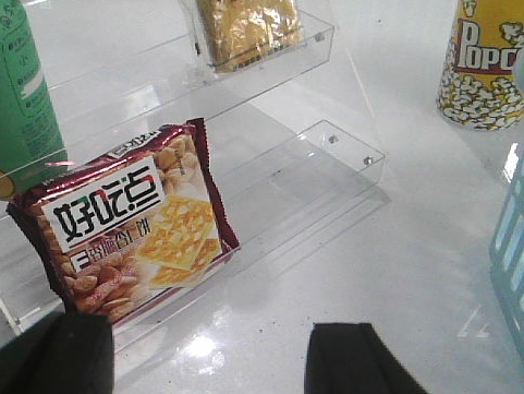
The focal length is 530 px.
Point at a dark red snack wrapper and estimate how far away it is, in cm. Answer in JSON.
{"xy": [130, 228], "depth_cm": 35.7}
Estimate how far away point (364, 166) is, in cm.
53.1
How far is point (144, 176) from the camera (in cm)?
35.2
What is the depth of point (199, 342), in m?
0.398
